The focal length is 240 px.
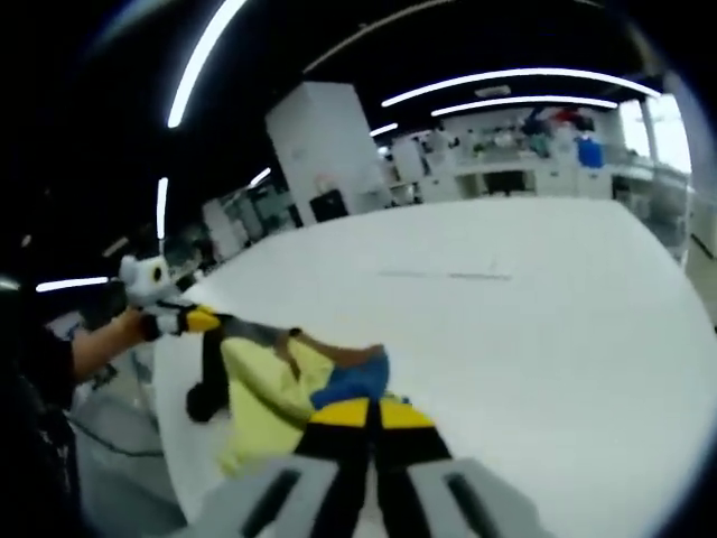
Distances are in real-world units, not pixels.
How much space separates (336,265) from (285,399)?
0.54 metres

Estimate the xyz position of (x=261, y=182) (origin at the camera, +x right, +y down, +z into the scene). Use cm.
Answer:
(-258.2, -257.1, 492.7)

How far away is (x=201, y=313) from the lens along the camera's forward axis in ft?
0.85

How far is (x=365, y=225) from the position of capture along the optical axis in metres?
0.97

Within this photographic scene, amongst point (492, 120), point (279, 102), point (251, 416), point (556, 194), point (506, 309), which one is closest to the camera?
point (251, 416)

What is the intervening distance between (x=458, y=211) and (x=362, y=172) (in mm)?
2195

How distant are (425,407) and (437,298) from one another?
0.20 meters

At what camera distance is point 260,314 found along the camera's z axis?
54.0 centimetres

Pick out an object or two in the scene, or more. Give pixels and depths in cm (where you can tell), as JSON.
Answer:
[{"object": "template", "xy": [448, 274], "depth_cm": 42.5}, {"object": "yellow garment", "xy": [263, 398], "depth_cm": 15.0}, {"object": "table", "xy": [560, 336], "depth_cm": 21.2}, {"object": "blue cloth", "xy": [353, 385]}]

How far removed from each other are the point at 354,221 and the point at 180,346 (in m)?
0.93

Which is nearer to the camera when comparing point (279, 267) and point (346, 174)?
point (279, 267)

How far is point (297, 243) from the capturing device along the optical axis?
1129 mm

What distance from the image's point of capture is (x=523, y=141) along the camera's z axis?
3.55 metres

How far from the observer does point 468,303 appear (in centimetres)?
33.5

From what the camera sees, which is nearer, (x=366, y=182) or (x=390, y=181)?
(x=390, y=181)

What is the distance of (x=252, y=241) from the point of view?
5.25 metres

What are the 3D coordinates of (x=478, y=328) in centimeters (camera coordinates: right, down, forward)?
(14.7, 5.5, 28.3)

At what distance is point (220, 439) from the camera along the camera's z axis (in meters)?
0.23
